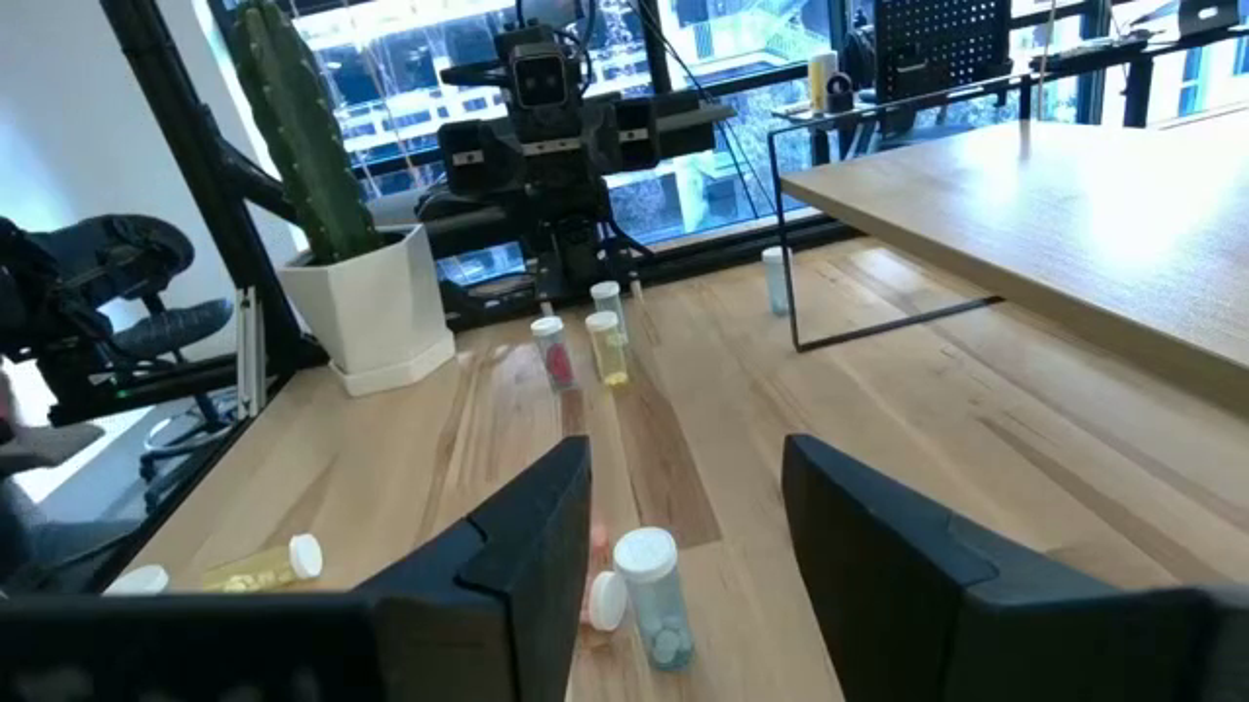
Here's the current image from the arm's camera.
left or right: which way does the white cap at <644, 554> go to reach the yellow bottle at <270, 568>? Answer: Left.
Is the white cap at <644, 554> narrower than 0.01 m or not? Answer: No.
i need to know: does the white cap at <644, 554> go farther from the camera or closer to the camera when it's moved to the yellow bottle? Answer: Farther.
